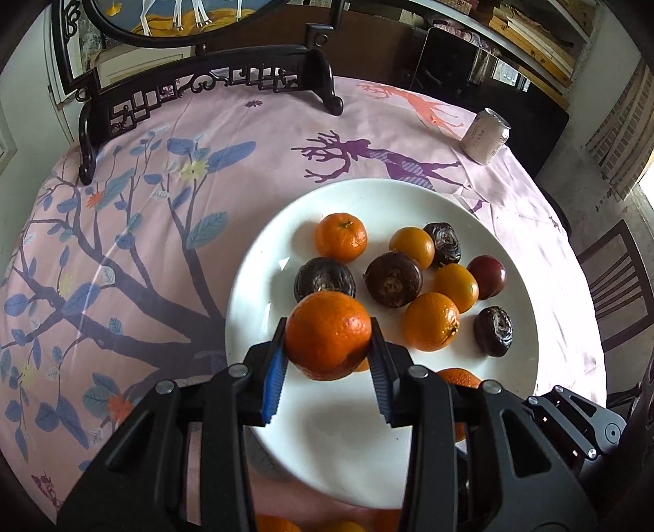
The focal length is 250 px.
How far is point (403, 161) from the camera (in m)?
0.290
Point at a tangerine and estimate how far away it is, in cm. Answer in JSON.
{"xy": [328, 333], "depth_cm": 9.4}
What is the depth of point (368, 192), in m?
0.206
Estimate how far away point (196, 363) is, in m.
0.142
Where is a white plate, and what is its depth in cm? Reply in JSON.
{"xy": [328, 433], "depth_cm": 12.9}
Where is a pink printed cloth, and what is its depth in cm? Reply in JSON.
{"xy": [114, 289], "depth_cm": 15.3}
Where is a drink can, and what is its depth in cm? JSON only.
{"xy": [487, 134], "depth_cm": 30.2}
